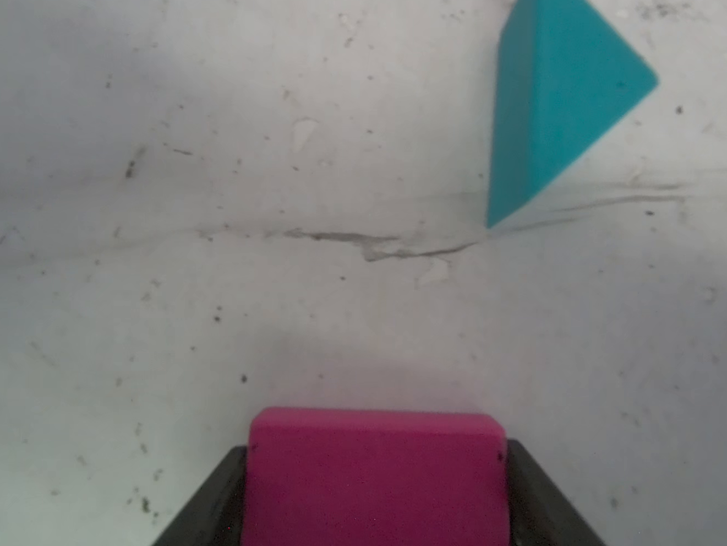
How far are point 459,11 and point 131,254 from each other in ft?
0.401

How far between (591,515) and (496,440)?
0.038 m

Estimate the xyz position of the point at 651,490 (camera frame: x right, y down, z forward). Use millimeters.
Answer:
(75, 53, 98)

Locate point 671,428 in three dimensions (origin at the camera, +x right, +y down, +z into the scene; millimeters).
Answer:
(82, 39, 99)

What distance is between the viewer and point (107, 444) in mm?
105

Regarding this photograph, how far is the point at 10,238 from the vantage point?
11.2 cm

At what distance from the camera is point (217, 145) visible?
11.2 centimetres

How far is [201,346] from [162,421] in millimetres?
21

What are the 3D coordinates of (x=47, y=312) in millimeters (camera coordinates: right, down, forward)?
(-91, 10, 109)

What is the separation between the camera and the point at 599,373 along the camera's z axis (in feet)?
0.333

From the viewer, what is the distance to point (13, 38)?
11.9 cm

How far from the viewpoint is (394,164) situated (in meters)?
0.109

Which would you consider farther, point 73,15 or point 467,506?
point 73,15

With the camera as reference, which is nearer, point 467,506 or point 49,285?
point 467,506

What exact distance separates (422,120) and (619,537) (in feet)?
0.385

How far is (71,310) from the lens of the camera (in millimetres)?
109

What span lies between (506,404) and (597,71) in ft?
0.260

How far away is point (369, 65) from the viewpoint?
0.370 feet

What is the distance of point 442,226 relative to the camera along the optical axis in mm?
107

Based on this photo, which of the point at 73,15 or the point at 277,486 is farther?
the point at 73,15

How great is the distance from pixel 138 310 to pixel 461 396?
9.4 centimetres
